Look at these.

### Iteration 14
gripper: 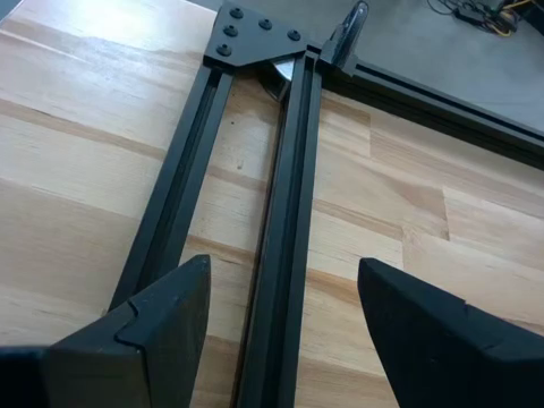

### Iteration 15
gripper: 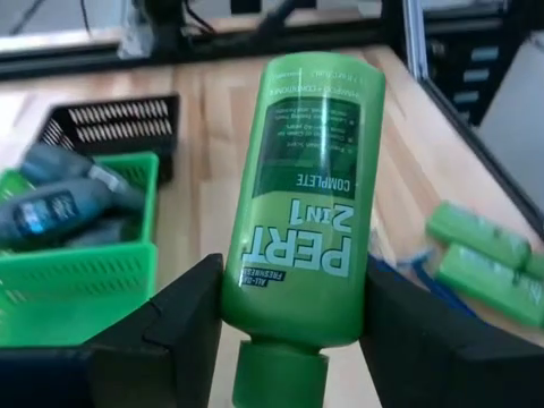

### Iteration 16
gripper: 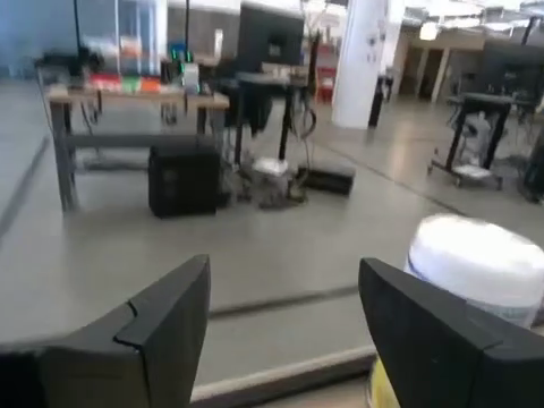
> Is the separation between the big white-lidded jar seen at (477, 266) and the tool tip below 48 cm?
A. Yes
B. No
A.
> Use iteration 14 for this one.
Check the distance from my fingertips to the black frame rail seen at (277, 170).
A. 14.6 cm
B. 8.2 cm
B.
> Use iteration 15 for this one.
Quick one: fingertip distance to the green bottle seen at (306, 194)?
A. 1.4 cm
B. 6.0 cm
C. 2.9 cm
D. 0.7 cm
C.
